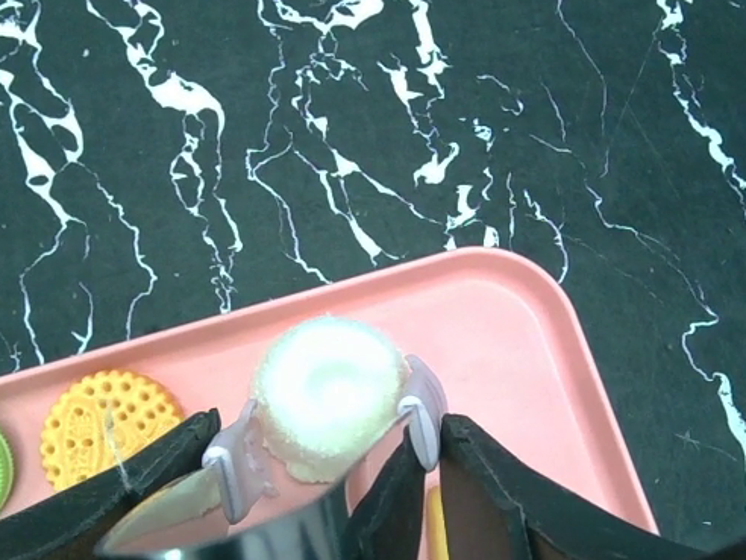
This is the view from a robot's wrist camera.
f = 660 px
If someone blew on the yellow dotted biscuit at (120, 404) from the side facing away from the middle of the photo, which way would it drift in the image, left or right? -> Right.
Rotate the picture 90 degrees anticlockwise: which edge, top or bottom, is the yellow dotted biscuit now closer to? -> Bottom.
